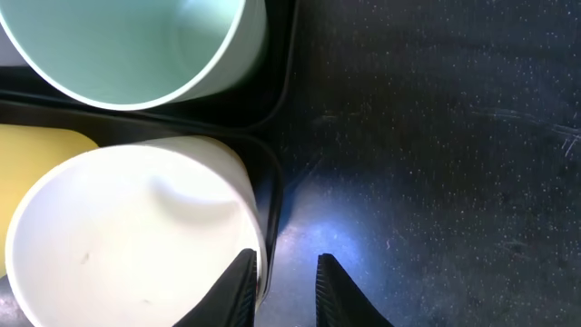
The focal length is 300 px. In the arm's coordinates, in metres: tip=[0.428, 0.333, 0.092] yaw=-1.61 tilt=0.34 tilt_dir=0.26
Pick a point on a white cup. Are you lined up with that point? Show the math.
White cup: pixel (133, 225)
Going straight down, the gripper lands at: (303, 202)
Offset right in the image ≈ -0.065 m
Offset up in the image ≈ 0.001 m
Image right, in the arm's axes = (cos(yaw), sin(yaw)) = (cos(-1.61), sin(-1.61)) = (-0.039, -0.999)
Image up, in the arm's axes = (-sin(yaw), cos(yaw)) = (0.999, -0.039)
Move = offset right × image right + offset up × image up = -0.065 × (-0.039, -0.999) + 0.001 × (0.999, -0.039) = (0.004, 0.065) m
New position = tip + move = (0.428, 0.333) + (0.004, 0.065) = (0.432, 0.398) m
Distance to move = √(0.004² + 0.065²) = 0.065 m
Lined up (within 0.02 m)? 0.065 ≥ 0.02, so no
